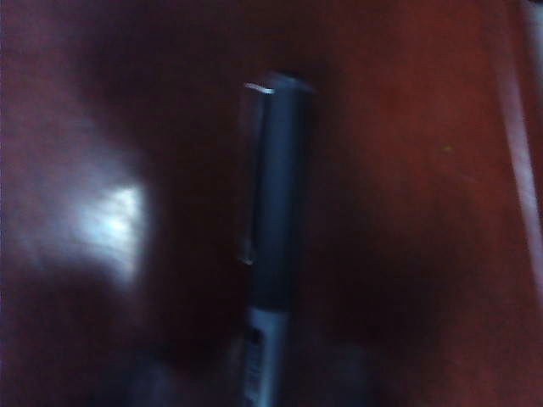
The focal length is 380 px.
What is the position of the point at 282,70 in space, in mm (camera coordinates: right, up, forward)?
(1, 34, 97)

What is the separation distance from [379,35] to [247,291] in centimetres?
7.6

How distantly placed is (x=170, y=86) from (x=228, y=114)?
0.59 inches

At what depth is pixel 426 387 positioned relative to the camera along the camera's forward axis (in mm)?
118

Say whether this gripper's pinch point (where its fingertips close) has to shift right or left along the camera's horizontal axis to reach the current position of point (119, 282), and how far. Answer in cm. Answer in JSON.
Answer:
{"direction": "left", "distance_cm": 3.2}

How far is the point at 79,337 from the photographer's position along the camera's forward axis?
0.321ft

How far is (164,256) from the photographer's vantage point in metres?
0.103

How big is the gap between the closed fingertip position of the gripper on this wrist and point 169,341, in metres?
0.024

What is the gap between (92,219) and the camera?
0.095m

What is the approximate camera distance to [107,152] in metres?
0.092

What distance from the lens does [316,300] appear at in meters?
0.112

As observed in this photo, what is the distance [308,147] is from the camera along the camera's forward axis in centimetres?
10.0

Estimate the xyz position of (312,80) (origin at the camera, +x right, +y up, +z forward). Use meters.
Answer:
(0.009, 0.031, 0.098)

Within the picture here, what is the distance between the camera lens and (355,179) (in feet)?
0.346

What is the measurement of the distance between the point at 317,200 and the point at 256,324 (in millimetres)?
38

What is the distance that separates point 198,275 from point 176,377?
29 mm

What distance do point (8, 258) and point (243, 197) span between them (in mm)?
58

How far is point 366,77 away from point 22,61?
0.268 ft

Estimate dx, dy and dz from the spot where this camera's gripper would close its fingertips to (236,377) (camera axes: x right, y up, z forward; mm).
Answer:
(-3, -12, 15)

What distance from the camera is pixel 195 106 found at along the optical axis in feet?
0.308

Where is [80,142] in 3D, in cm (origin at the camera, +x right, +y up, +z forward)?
(-4.7, 1.5, 9.1)
